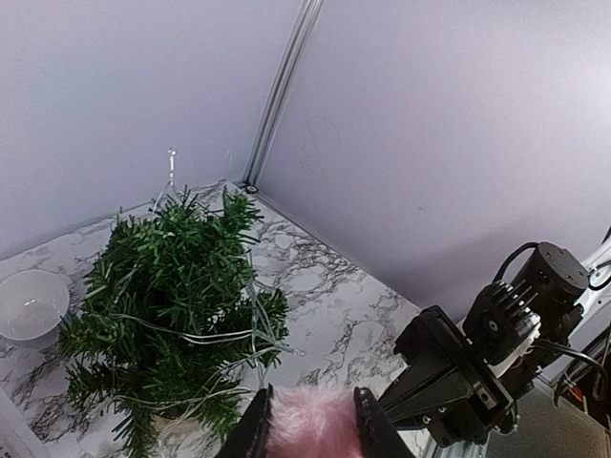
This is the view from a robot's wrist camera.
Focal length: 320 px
For this image, determine the depth of the surface at column 417, row 372. Tell me briefly. About 18.9 centimeters.
Is the surface at column 339, row 353 or is the surface at column 285, row 276 the farther one from the camera? Tell me briefly. It would be the surface at column 285, row 276.
Depth estimate for the surface at column 537, row 49, please. Tell me briefly. Its depth is about 44.7 centimeters.
Camera-to-surface at column 573, row 87 range? Tell me briefly. It's 43.4 centimeters away.
distance camera the surface at column 136, row 108
Tell me briefly. It's about 49.0 centimeters away.
Tell me how far into the scene the surface at column 336, row 338 sits, measured from the camera. Tell me briefly. 53.6 centimeters, roughly.
Could you work out the distance between the surface at column 336, row 338 and the surface at column 537, row 49? Tell me briefly. Looks like 67.6 centimeters.
